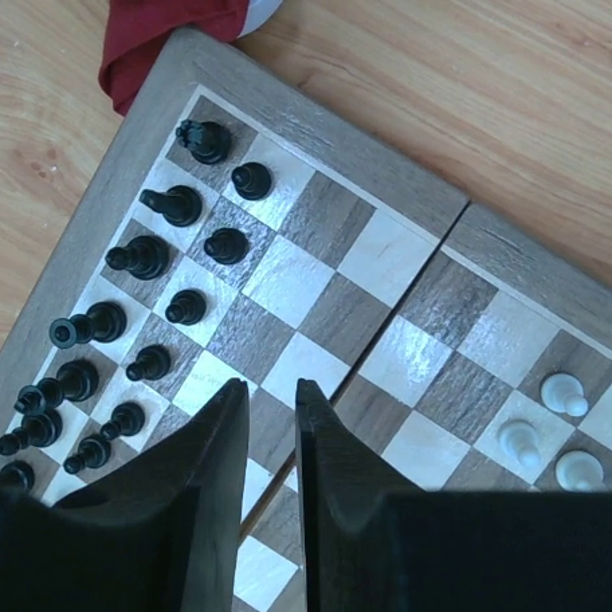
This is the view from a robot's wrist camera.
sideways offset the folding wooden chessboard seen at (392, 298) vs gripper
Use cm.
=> For the folding wooden chessboard seen at (392, 298): 4.7 cm to the right.
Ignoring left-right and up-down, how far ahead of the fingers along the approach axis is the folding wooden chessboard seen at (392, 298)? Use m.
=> Approx. 0.081 m.
